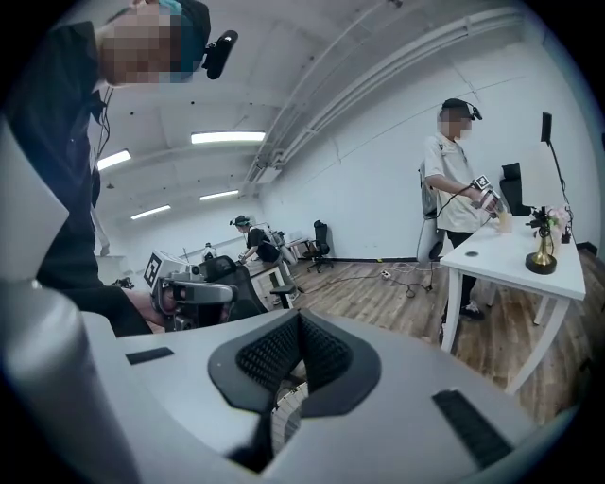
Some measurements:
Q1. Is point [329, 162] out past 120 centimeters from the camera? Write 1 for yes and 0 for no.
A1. 1

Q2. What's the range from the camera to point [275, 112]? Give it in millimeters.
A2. Roughly 2332 millimeters.

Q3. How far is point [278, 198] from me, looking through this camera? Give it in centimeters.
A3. Roughly 465.9 centimeters.

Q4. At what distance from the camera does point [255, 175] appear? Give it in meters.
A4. Roughly 3.958 meters.

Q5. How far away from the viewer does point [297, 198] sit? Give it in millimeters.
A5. Roughly 3920 millimeters.

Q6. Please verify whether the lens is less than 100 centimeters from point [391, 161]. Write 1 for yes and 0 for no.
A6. 0

